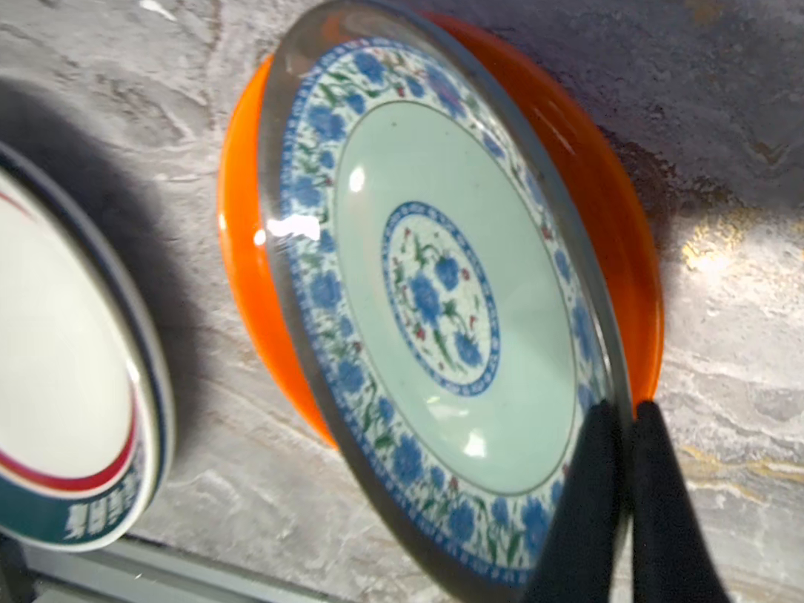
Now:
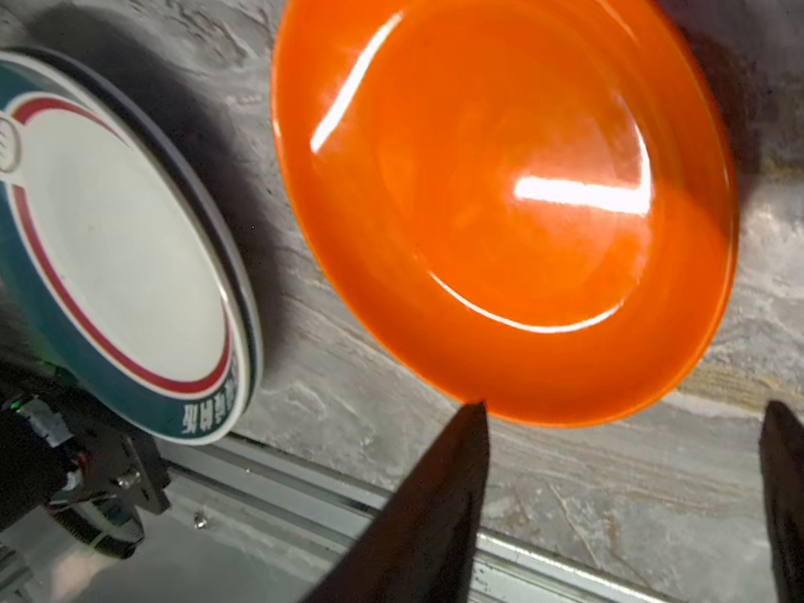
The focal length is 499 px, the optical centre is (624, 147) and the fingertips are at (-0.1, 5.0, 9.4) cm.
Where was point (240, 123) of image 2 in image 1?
[169, 201]
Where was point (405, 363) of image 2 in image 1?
[335, 447]
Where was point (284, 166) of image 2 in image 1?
[218, 250]
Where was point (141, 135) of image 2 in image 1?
[52, 210]
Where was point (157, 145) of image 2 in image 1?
[71, 221]
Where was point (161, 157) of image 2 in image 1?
[75, 234]
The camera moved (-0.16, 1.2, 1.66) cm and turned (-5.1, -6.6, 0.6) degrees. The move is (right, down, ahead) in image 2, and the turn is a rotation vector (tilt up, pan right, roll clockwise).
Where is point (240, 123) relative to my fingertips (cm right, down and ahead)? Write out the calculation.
In image 1: (169, 201)
Lens distortion: small, but non-square pixels can throw off triangulation
Estimated depth ≈ 19.4 cm
Right of the camera = (x - centre x) × depth / focal length = (240 - 624) × 19.4 / 499 = -14.9 cm
Down from the camera = (y - centre y) × depth / focal length = (123 - 147) × 19.4 / 499 = -0.9 cm
From the fingertips = (right, down, depth) - fingertips = (-14.9, -0.9, 19.4) - (-0.1, 5.0, 9.4) = (-14.8, -5.9, 10.0) cm
If I closed now, would that point be between the fingertips? no
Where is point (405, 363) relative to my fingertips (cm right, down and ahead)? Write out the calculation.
In image 1: (335, 447)
Lens distortion: small, but non-square pixels can throw off triangulation
Estimated depth ≈ 17.6 cm
Right of the camera ≈ -7.7 cm
Down from the camera ≈ 7.1 cm
From the fingertips = (right, down, depth) - fingertips = (-7.7, 7.1, 17.6) - (-0.1, 5.0, 9.4) = (-7.6, 2.1, 8.2) cm
If I closed now, would that point be between the fingertips? no
